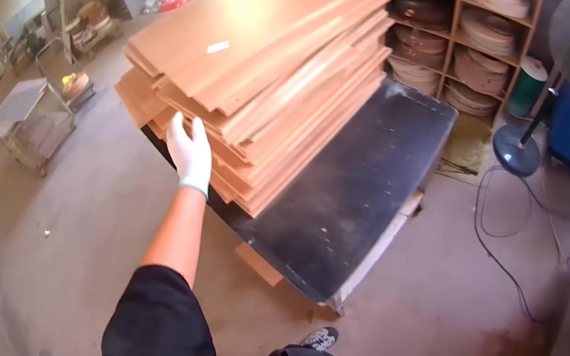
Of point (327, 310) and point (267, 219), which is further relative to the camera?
point (327, 310)

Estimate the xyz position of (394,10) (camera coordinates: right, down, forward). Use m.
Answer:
(0.655, -0.958, 1.363)

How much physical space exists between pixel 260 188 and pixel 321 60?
41.7 cm

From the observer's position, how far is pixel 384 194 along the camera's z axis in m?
0.871

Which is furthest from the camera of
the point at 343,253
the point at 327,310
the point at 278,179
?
the point at 327,310

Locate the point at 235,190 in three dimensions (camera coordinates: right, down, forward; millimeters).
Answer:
(-143, 36, 826)

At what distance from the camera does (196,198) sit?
47.8 centimetres

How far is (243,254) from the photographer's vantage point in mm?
1371

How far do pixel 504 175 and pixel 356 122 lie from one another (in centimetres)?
132.5

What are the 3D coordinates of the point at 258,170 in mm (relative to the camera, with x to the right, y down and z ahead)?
(-75, -22, 824)

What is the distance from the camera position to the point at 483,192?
5.060 ft

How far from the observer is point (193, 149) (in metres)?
0.519

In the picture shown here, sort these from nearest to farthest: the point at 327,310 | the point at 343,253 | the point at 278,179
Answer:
the point at 343,253, the point at 278,179, the point at 327,310

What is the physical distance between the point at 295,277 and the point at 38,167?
255.3 cm

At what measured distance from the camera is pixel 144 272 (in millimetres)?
347

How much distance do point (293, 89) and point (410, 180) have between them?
48.9 cm

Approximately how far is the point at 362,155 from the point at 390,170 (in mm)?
115

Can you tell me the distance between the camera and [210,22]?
874 mm

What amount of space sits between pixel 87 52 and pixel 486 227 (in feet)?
15.708

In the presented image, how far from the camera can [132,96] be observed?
989 millimetres

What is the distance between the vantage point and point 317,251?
817 millimetres

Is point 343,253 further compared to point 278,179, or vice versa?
point 278,179
